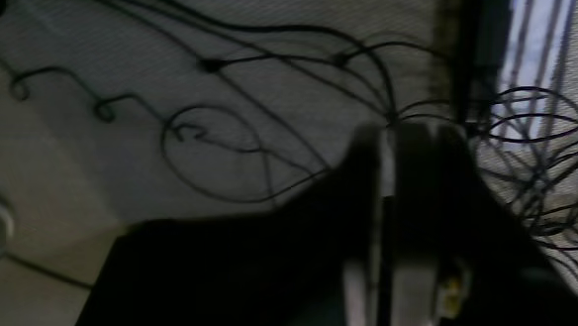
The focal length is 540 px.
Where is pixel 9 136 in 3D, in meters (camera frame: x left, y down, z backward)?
(0.377, -0.034, -0.838)

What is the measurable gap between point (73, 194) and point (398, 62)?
1.775 feet

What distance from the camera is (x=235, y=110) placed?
28.91 inches

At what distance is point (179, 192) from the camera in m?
0.848

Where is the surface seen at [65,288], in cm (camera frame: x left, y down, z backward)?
(37.6, 22.1, -101.1)

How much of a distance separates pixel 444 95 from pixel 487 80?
5.6cm

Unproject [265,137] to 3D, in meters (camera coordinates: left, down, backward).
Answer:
(0.027, -0.034, -0.752)

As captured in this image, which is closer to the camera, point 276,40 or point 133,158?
point 276,40

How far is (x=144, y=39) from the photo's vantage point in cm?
69.6

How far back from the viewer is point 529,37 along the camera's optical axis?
1.974ft

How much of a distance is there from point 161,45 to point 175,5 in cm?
5.6

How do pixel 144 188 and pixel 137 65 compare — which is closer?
pixel 137 65

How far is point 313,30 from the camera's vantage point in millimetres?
644

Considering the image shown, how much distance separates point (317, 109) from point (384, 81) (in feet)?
0.318

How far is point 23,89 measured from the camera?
2.564 ft

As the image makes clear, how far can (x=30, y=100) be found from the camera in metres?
0.788

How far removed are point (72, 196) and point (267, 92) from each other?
14.93 inches

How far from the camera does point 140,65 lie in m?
0.720

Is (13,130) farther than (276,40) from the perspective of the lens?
Yes

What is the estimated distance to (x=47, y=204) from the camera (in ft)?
3.005

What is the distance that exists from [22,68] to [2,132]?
121 mm
